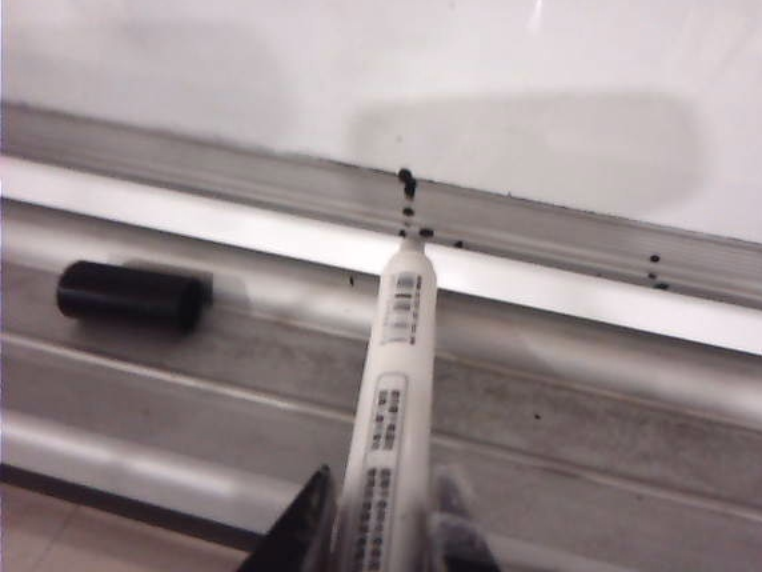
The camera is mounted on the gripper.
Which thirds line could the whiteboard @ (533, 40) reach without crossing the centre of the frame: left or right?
right

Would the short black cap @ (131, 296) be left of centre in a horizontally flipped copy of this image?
no

